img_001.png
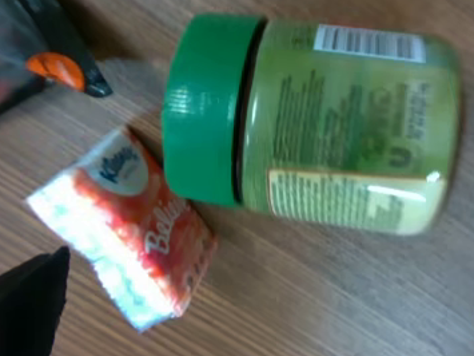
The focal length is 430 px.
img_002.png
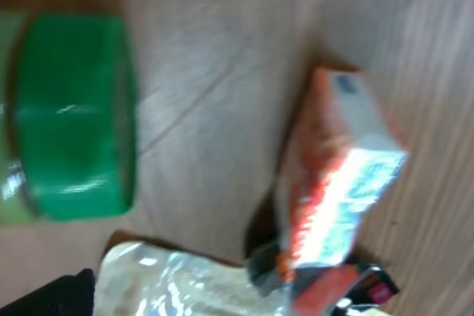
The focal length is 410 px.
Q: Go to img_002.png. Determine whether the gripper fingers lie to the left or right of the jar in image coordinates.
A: Right.
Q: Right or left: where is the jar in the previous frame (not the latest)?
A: Right.
